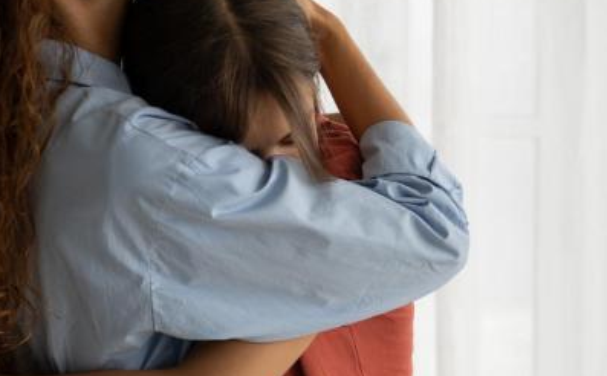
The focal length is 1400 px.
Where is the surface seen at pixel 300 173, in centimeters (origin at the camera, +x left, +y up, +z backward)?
(0, 1, -120)

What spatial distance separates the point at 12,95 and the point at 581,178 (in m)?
1.72

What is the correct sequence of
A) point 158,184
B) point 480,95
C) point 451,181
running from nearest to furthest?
point 158,184, point 451,181, point 480,95

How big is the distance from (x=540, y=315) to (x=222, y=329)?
1659 millimetres

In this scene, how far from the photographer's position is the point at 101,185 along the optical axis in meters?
1.13

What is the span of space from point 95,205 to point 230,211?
0.11 metres

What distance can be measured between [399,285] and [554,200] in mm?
1550

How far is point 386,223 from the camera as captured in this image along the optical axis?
121 centimetres

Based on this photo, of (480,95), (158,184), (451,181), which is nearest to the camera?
(158,184)

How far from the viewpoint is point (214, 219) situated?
3.72 feet

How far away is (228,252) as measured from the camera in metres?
1.15

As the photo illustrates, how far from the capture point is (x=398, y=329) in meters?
1.38

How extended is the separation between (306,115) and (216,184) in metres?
0.15

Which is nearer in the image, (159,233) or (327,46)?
(159,233)

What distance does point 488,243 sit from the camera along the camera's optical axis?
2.72 m

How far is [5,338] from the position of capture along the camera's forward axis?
4.04 feet

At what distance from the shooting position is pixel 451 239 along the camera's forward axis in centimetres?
123

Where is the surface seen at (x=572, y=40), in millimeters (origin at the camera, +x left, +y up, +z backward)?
(-512, 282, -2686)

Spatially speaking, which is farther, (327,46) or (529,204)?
(529,204)

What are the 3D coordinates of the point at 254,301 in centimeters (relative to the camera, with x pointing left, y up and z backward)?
(4, -10, -117)

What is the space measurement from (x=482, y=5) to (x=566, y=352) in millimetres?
687

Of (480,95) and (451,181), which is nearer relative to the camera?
(451,181)

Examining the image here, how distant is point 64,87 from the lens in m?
1.20
